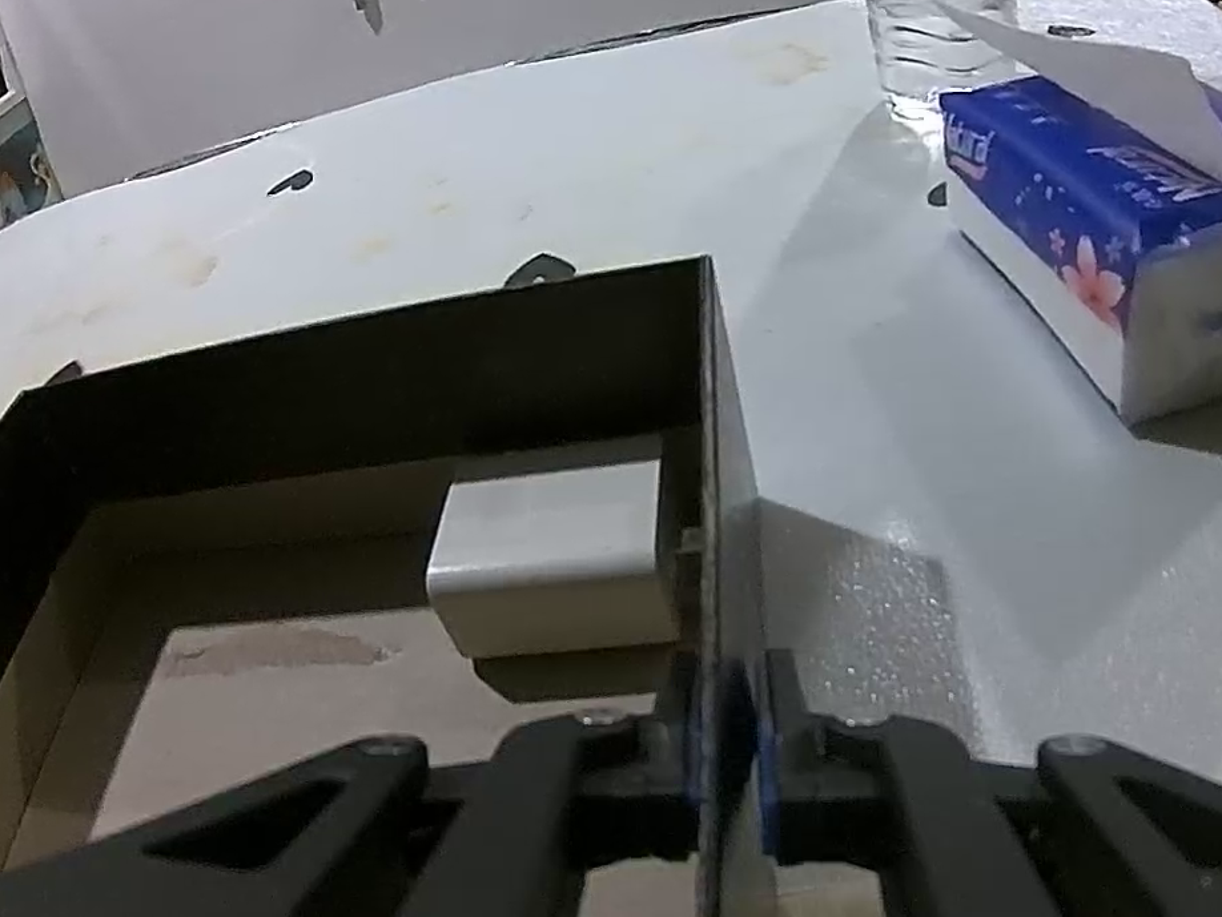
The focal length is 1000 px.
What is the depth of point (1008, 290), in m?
0.29
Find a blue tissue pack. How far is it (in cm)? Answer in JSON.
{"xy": [1185, 290], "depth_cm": 21.4}
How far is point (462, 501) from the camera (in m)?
0.21
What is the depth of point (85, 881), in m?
0.06
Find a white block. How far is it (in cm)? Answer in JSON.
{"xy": [550, 542], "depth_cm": 19.8}
